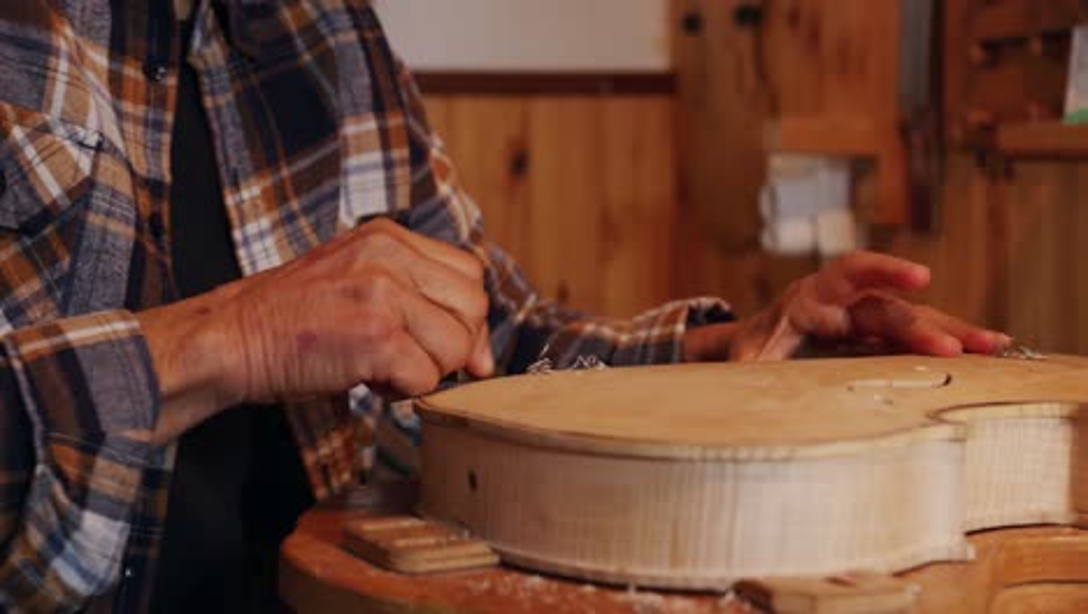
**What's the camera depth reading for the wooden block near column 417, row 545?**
1.43 m

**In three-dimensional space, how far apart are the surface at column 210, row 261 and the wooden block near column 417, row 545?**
0.50 m

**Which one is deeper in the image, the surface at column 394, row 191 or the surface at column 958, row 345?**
The surface at column 394, row 191

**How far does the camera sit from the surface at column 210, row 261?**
1.87 m

